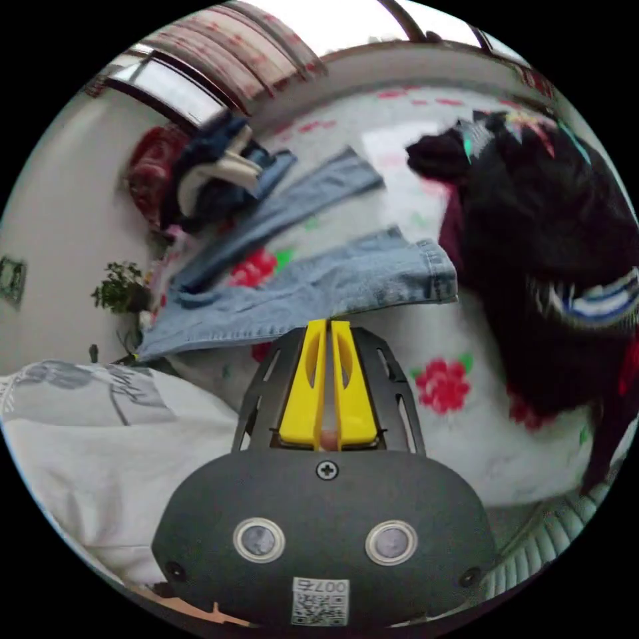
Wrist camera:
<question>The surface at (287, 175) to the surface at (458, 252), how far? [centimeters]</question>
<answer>61.3 cm</answer>
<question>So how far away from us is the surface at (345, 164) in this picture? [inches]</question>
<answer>16.3 in</answer>
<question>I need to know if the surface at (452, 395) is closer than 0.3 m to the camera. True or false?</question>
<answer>true</answer>
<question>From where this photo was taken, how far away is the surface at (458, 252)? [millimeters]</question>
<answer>214 mm</answer>
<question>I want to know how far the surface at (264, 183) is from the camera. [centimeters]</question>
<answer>49.5 cm</answer>
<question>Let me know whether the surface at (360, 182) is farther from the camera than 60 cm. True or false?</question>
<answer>false</answer>
